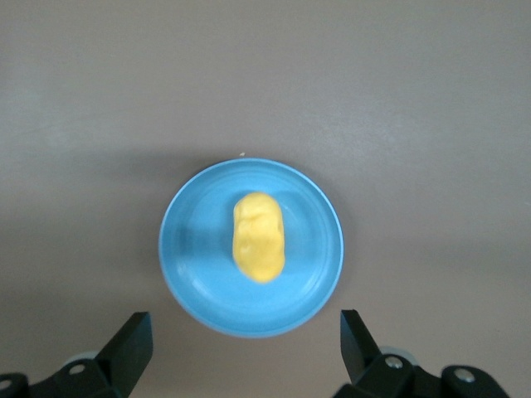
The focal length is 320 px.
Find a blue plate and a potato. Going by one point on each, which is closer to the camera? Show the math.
Blue plate: at (192, 274), depth ≈ 36.5 cm
Potato: at (259, 236), depth ≈ 31.6 cm
Comparison: 31.6 < 36.5
Answer: potato
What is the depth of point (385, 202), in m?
0.351
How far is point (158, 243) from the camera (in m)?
0.369
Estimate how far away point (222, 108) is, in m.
0.343
